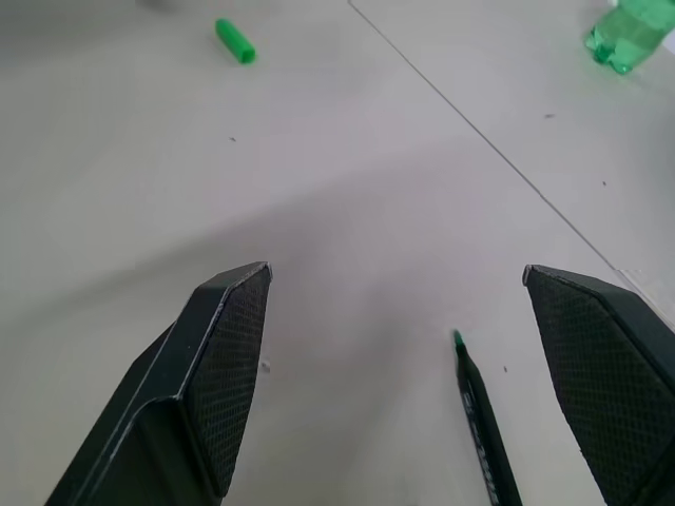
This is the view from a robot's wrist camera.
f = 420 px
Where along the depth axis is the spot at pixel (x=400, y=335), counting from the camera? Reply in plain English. Along the camera's viewing axis, the spot at pixel (x=400, y=335) is 6.9 in out.
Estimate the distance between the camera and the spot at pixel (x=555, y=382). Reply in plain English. The spot at pixel (x=555, y=382) is at a depth of 3.5 in.
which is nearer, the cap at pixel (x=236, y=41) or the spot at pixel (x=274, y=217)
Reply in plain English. Between the spot at pixel (x=274, y=217) and the cap at pixel (x=236, y=41), the nearer to the camera turns out to be the spot at pixel (x=274, y=217).
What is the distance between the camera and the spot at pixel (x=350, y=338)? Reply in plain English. From where the picture was taken, the spot at pixel (x=350, y=338) is about 6.7 in away.
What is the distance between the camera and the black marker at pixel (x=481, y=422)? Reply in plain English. The camera sees the black marker at pixel (x=481, y=422) at a depth of 6.5 in.
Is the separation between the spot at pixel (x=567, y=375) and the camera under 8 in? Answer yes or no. yes
